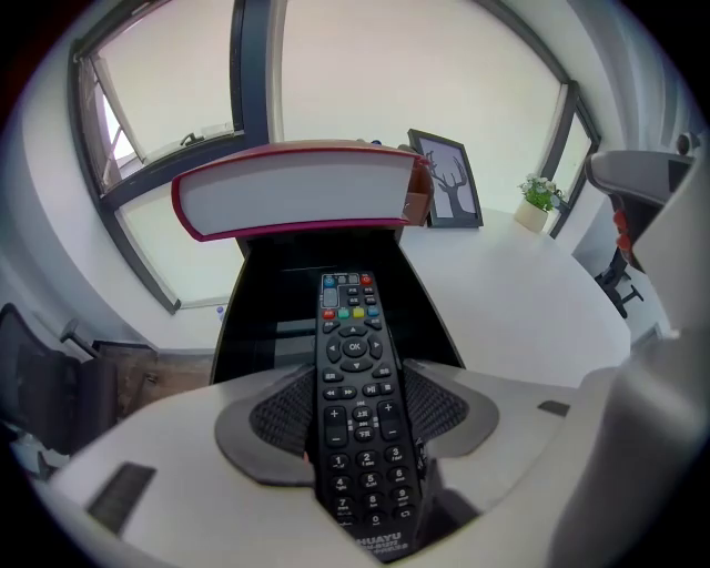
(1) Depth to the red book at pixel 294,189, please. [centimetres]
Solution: The red book at pixel 294,189 sits about 9.5 centimetres away.
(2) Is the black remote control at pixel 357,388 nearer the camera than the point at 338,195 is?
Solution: yep
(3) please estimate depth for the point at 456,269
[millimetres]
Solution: It's 215 millimetres away.
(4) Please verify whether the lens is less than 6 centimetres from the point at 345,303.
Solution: nope
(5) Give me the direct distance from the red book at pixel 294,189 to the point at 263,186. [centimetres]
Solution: About 2.0 centimetres apart.
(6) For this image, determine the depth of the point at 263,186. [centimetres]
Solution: The depth is 8.9 centimetres.
